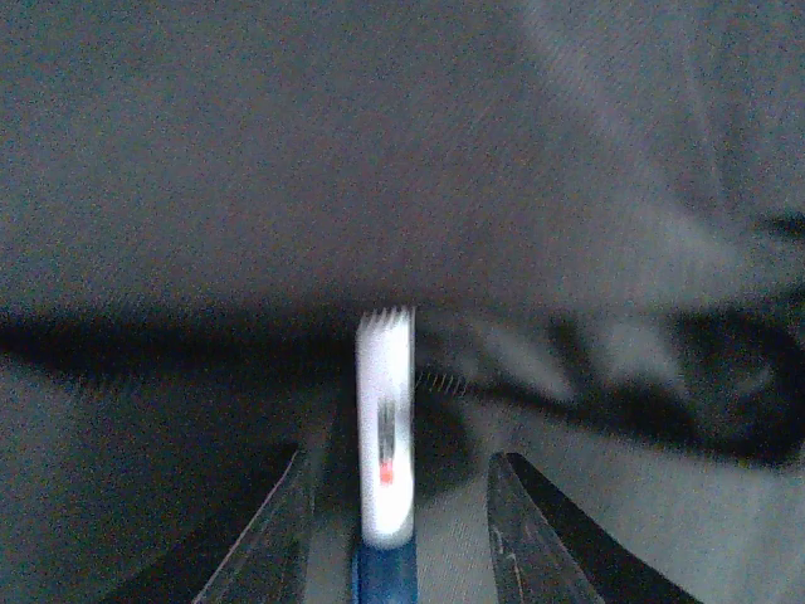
What's the lateral misalignment of the white pen near <386, 429> relative to the jaws?
Answer: 0.3cm left.
